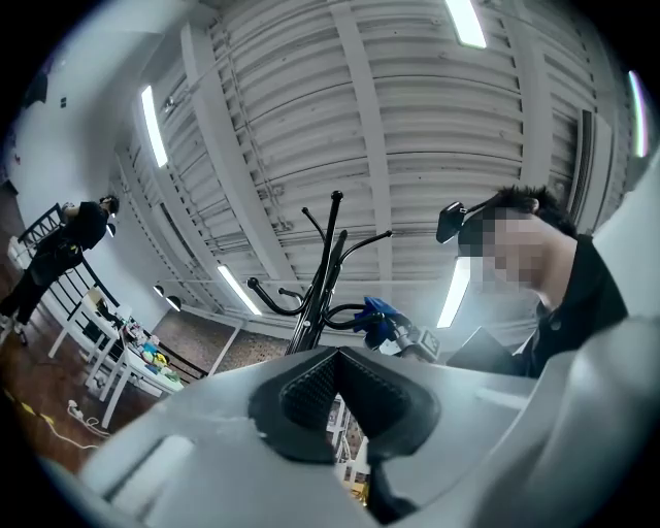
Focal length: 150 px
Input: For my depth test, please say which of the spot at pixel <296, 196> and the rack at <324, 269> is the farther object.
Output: the spot at pixel <296, 196>
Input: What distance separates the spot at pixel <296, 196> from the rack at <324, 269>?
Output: about 1.80 m
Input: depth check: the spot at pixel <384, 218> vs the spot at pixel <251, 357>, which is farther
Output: the spot at pixel <251, 357>
